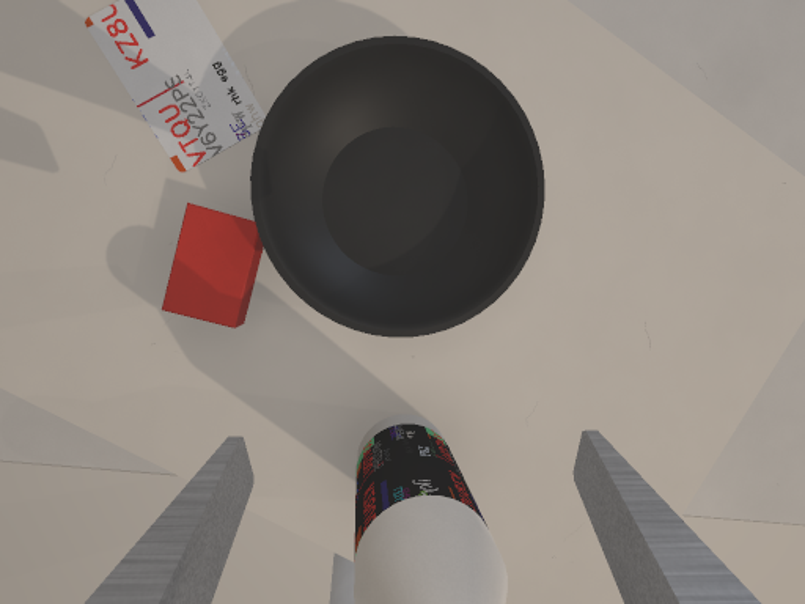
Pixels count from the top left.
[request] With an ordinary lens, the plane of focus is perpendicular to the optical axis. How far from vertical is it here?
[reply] 83 deg.
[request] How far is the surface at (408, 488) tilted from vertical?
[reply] 0 deg.
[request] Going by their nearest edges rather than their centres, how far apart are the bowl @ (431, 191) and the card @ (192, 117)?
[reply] 29 mm.
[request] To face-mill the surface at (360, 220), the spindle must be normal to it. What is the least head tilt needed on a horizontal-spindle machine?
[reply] 90 deg.
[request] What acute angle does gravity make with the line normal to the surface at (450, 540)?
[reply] 64 deg.
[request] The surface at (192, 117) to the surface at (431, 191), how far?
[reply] 130 mm.
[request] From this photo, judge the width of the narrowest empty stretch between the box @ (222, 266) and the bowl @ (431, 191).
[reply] 10 mm.
